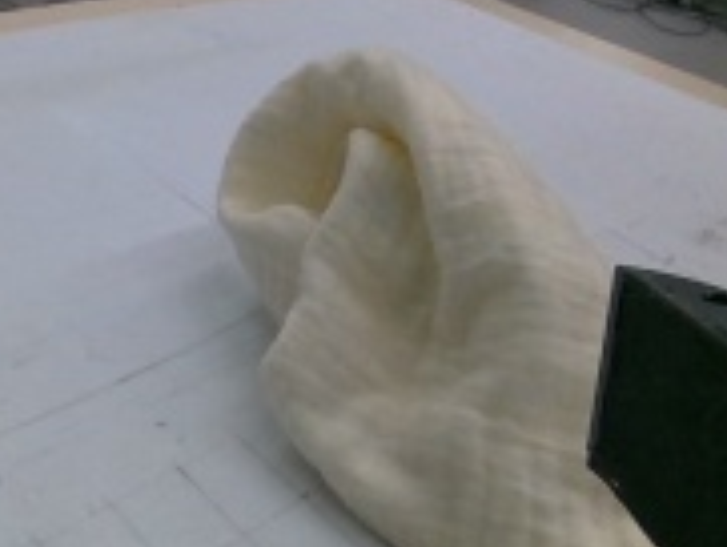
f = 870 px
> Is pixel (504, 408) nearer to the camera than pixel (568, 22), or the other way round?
pixel (504, 408)
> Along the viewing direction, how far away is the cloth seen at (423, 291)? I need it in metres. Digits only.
0.224
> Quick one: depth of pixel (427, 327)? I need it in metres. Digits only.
0.220
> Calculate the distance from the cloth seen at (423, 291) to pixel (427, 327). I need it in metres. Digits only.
0.010
